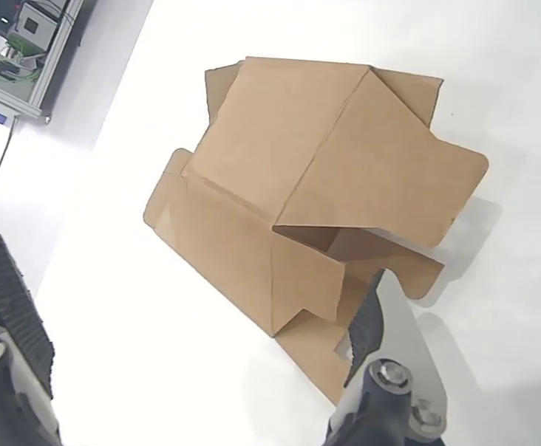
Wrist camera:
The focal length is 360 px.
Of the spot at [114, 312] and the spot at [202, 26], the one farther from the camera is the spot at [202, 26].
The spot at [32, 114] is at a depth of 248 cm.
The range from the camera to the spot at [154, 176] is 34 cm.
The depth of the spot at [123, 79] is 45 cm.
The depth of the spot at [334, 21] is 27 cm.
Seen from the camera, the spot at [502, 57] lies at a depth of 20 cm.
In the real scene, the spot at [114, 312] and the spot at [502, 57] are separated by 34 cm, point to point.
